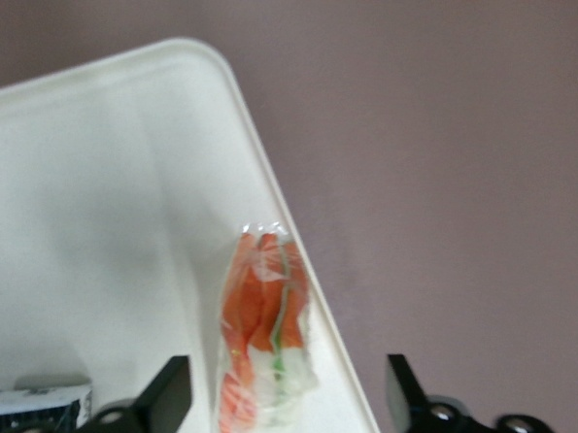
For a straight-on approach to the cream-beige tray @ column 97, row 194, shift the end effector 5.5in to the left and 2.6in up.
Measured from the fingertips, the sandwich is 1.2in away.
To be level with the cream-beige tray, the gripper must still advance 4.3in.
